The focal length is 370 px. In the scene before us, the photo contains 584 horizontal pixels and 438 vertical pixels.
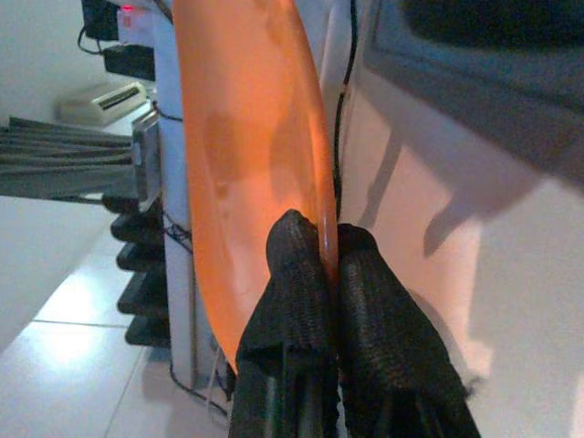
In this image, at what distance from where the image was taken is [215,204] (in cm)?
22.9

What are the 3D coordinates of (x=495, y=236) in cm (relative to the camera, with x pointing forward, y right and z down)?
(13.7, 7.5, 0.5)

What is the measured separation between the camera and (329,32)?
1.352 feet

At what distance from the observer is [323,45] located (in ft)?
1.381

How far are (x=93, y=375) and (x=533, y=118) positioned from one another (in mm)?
885

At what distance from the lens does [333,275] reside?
2.99 inches

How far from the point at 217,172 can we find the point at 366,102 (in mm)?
196

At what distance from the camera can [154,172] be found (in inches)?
18.73

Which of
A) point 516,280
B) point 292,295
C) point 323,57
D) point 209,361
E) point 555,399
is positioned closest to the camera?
point 292,295

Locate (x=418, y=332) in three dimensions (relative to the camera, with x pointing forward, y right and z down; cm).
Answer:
(6.3, 2.1, 1.9)

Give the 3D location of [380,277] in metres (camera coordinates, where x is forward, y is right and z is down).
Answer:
(0.070, 0.016, 0.010)

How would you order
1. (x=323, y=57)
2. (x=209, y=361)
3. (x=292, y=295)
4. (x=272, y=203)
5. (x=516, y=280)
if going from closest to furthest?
(x=292, y=295) → (x=516, y=280) → (x=272, y=203) → (x=323, y=57) → (x=209, y=361)

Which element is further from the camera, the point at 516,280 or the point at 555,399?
the point at 516,280

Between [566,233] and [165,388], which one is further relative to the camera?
[165,388]

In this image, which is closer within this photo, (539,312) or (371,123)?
(539,312)

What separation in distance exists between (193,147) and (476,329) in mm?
192

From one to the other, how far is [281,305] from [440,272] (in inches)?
5.23

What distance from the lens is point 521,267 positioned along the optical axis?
120 millimetres

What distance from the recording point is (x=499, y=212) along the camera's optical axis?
0.443ft

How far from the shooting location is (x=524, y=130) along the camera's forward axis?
4.83 inches

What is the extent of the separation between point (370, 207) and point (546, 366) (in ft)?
0.692

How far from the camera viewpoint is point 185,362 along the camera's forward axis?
2.361 feet

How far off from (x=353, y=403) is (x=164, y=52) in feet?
1.491
